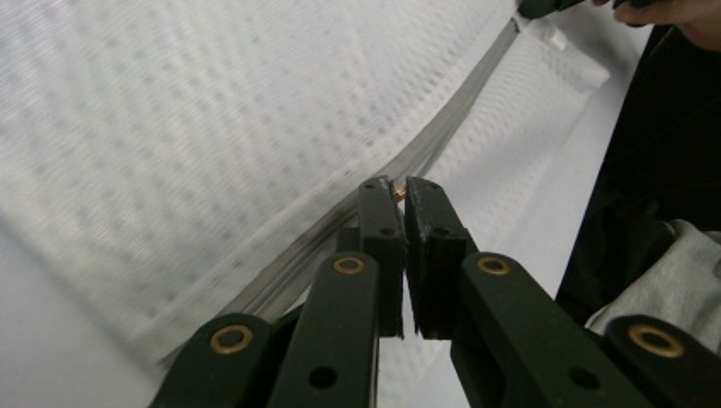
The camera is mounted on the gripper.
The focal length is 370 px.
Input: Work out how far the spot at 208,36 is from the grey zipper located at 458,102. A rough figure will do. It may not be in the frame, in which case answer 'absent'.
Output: approx. 12 centimetres
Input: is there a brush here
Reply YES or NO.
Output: NO
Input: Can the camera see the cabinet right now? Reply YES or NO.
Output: NO
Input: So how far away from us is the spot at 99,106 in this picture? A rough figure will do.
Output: approx. 10 centimetres
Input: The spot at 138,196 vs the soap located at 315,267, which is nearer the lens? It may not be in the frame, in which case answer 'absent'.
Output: absent
